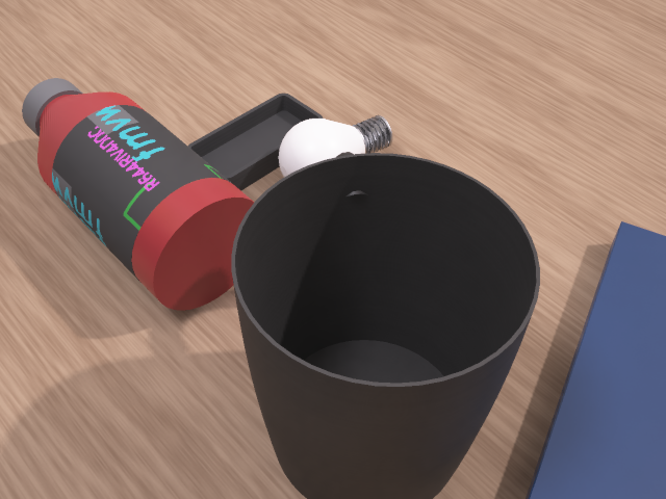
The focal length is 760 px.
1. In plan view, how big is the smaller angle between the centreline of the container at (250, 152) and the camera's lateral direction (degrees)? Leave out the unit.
45
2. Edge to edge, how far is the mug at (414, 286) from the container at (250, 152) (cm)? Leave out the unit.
8.0
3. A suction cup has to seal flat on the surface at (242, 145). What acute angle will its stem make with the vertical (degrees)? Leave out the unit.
0
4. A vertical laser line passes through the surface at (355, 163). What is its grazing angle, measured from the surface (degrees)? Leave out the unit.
1
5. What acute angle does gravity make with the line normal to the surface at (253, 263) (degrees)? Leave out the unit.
88
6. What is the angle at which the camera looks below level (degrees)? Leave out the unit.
48
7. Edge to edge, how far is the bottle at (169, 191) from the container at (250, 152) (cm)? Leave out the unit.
1.4
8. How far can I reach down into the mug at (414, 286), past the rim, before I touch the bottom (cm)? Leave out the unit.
9.3
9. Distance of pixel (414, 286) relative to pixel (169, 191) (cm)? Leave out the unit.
10.2
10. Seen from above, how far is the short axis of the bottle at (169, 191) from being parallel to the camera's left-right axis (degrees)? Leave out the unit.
44
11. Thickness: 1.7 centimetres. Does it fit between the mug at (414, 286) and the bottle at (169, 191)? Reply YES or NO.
YES
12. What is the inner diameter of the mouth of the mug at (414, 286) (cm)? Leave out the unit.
8.5
